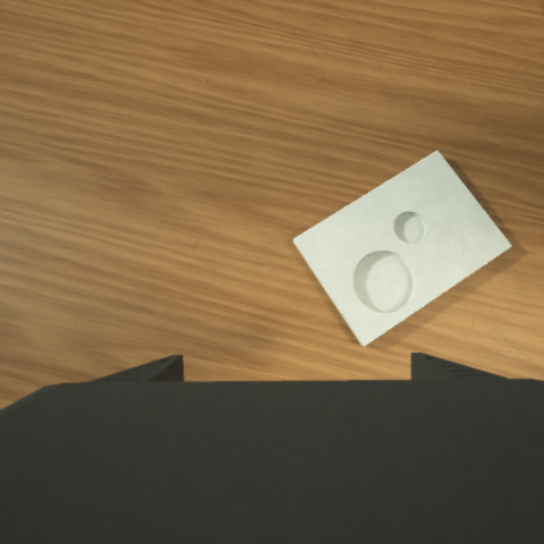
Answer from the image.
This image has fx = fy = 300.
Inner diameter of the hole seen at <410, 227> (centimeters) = 2.5
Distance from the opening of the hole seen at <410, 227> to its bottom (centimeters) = 0.5
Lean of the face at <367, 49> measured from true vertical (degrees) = 90
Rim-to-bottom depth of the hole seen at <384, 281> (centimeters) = 0.6
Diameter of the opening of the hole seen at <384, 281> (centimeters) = 4.5
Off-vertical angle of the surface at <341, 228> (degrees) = 90
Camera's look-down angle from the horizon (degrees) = 80
